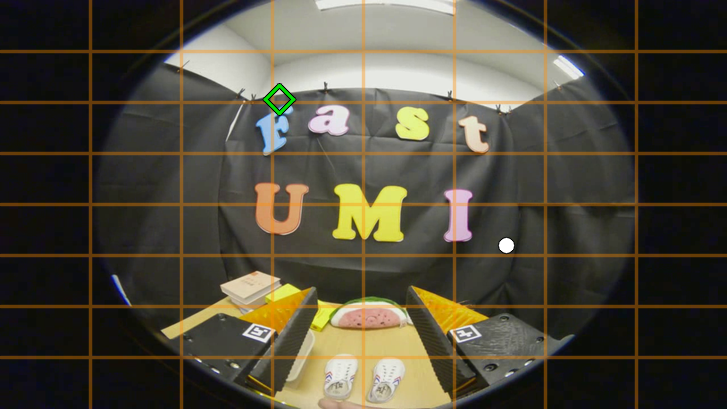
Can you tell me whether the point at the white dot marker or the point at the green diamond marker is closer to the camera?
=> the point at the white dot marker
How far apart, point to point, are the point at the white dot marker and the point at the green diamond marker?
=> about 178.5 centimetres
